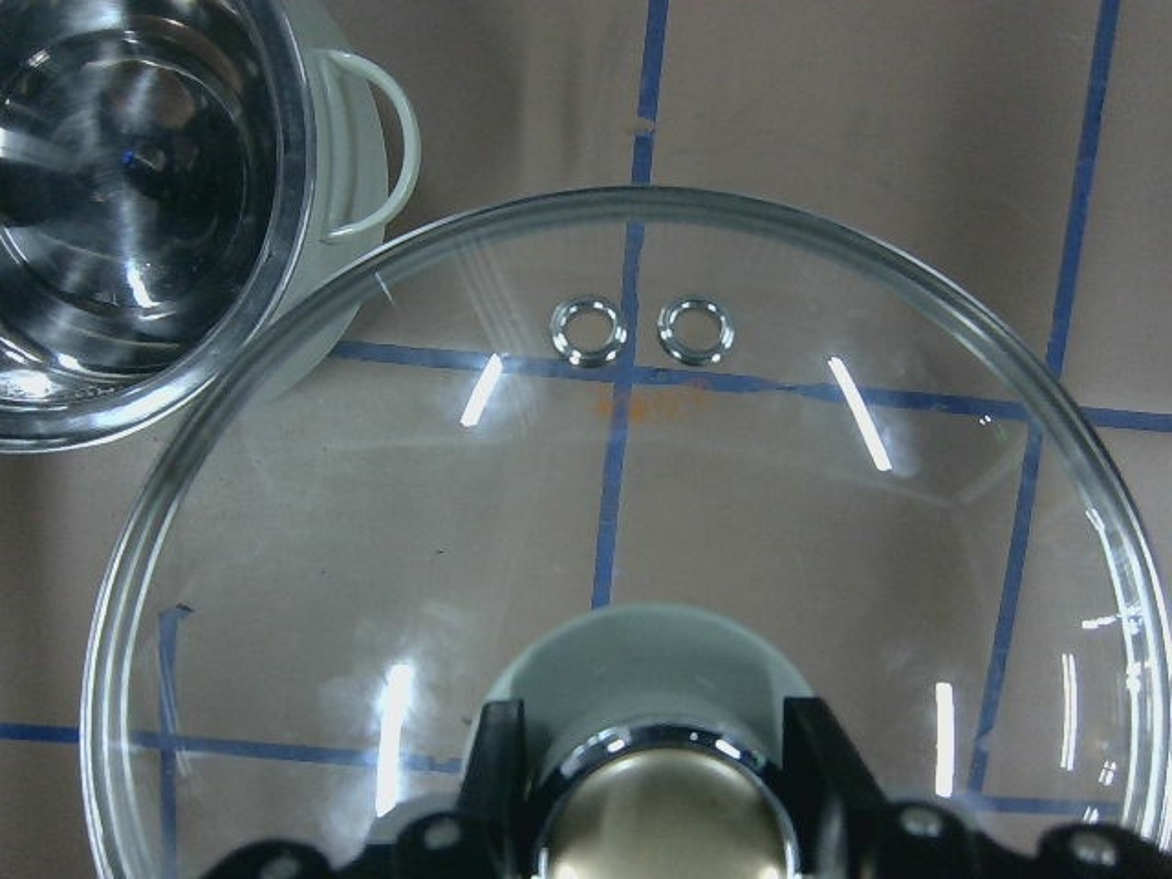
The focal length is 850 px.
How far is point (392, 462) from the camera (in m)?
0.469
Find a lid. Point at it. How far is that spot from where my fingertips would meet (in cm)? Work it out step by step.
Where the fingertips would meet: at (654, 752), depth ≈ 16.0 cm
Lid: at (596, 398), depth ≈ 46.1 cm
Ahead = object depth − fingertip depth = 46.1 − 16.0 = 30.1 cm
Right of the fingertips ≈ -1.1 cm
Down from the fingertips ≈ -7.9 cm
Total distance = √(ahead² + right² + down²) = √(30.1² + (-1.1)² + (-7.9)²) = 31.1 cm
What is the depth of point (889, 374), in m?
0.452
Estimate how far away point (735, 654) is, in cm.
15.2
